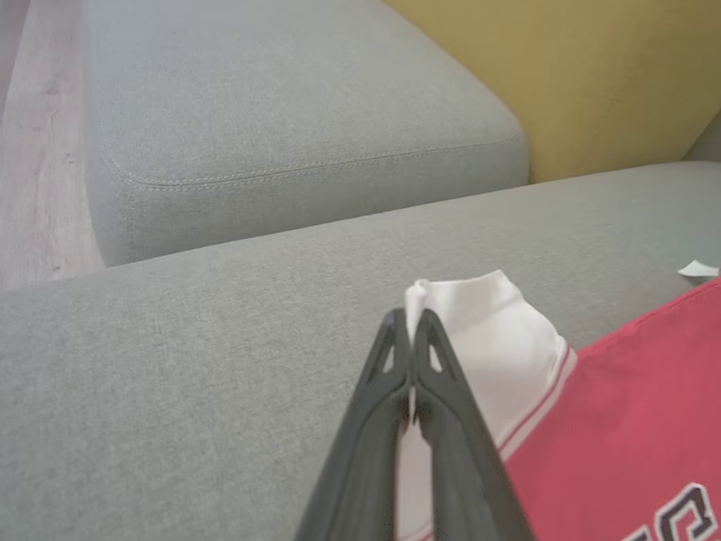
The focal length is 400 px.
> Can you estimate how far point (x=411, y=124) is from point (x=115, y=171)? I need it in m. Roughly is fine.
0.32 meters.
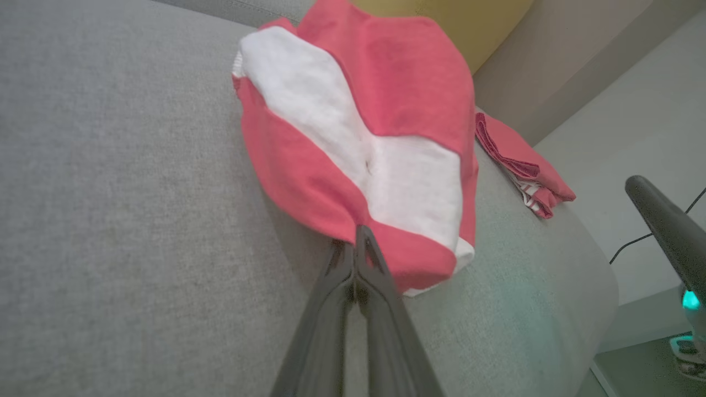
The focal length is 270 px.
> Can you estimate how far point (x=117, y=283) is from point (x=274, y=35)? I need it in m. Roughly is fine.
0.12 meters.
